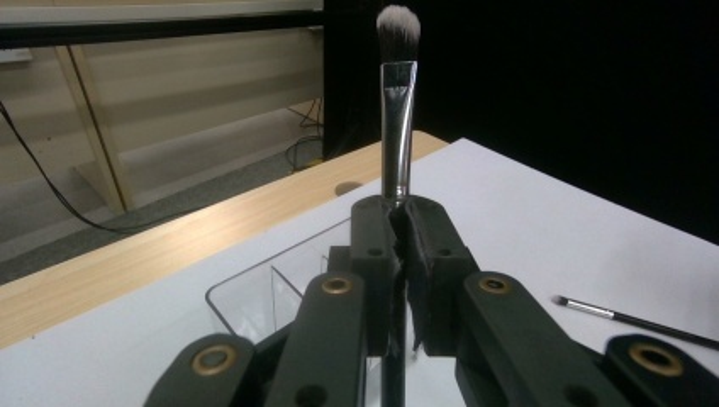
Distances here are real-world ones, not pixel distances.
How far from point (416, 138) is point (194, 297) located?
1.550ft

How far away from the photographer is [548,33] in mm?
936

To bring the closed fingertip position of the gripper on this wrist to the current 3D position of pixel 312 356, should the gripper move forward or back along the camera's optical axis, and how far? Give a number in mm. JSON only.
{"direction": "back", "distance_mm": 59}

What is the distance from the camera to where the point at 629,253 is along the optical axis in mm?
422

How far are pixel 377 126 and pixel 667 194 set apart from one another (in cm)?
104.0

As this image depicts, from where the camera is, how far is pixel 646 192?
0.881m

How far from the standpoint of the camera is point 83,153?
47.71 inches

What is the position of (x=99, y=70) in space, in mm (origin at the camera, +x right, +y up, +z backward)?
(-816, 418, -1142)

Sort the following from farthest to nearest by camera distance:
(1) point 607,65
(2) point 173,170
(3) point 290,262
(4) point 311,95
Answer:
1. (4) point 311,95
2. (2) point 173,170
3. (1) point 607,65
4. (3) point 290,262

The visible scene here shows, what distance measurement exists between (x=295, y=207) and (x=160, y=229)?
0.510 ft

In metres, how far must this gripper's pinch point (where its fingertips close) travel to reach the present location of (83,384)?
0.265

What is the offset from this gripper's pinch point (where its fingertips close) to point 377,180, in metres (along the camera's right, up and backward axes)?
(0.014, 0.039, -0.390)

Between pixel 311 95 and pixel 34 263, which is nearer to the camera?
pixel 34 263

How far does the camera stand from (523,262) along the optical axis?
39.3 centimetres

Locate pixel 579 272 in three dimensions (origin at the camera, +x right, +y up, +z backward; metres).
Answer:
(0.233, -0.073, -0.389)

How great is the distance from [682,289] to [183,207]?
1.556m

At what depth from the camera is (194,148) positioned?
177.8cm

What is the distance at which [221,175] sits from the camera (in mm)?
1730

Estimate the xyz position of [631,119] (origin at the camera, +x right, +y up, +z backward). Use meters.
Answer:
(0.638, 0.198, -0.857)

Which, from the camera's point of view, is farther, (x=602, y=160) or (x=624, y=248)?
(x=602, y=160)

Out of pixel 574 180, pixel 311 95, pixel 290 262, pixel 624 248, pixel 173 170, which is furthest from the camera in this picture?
pixel 311 95

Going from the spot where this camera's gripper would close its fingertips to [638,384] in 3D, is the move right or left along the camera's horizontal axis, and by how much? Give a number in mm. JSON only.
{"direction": "right", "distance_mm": 30}

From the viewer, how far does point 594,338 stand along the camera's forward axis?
0.321 metres

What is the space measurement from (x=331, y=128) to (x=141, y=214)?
0.829 m

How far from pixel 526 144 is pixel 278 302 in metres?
1.048

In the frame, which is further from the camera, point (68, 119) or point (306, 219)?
point (68, 119)

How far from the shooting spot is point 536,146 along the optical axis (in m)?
1.064
